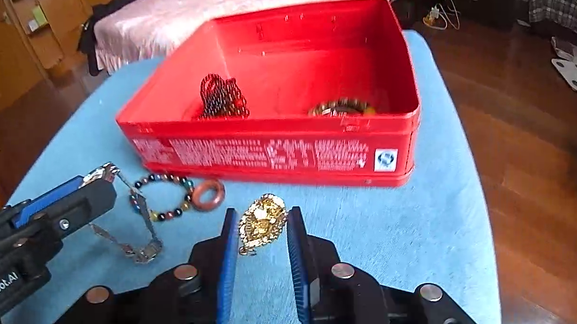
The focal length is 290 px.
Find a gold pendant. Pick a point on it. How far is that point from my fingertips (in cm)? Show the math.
Where the fingertips would meet: pixel (264, 222), depth: about 12.9 cm
Gold pendant: pixel (263, 224), depth: about 12.4 cm
Forward = object depth - fingertip depth = 12.4 - 12.9 = -0.5 cm
Right of the fingertips: about -0.1 cm
Down from the fingertips: about 0.0 cm
Total distance = sqrt(forward^2 + right^2 + down^2) = sqrt((-0.5)^2 + (-0.1)^2 + 0.0^2) = 0.5 cm
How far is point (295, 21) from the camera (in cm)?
35.5
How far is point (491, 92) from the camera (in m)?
0.934
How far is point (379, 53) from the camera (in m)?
0.327
